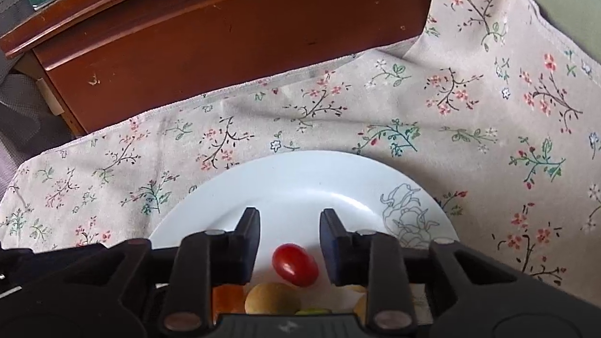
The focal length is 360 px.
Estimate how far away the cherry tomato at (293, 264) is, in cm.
20.1
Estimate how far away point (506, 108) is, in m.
0.238
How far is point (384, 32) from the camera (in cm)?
31.8
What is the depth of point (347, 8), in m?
0.302
